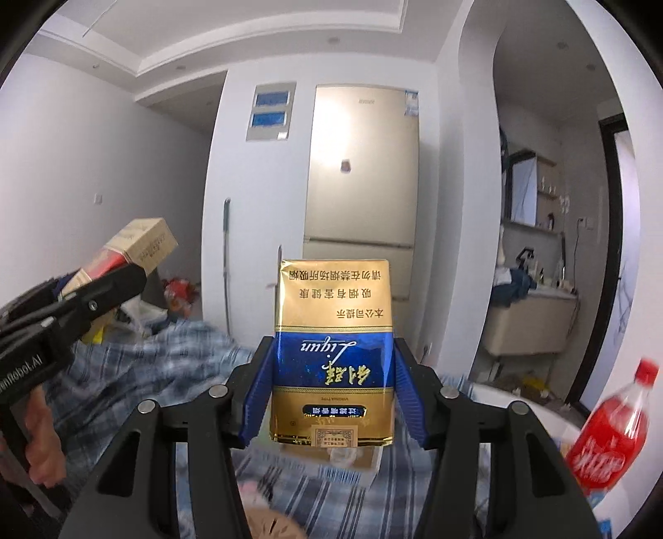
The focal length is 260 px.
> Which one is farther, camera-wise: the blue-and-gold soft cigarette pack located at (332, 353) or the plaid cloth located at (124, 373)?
The plaid cloth
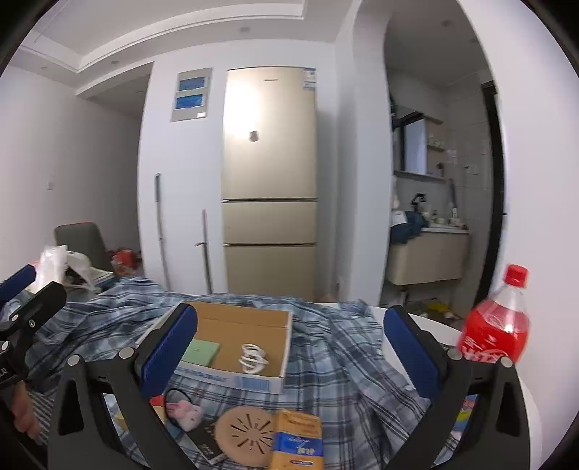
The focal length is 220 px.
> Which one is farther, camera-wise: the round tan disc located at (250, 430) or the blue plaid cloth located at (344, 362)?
The blue plaid cloth
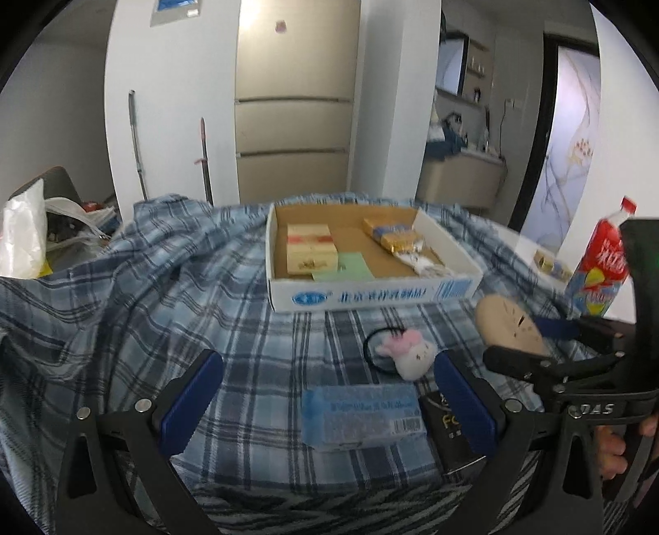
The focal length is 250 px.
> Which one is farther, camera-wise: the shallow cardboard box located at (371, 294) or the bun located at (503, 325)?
The shallow cardboard box
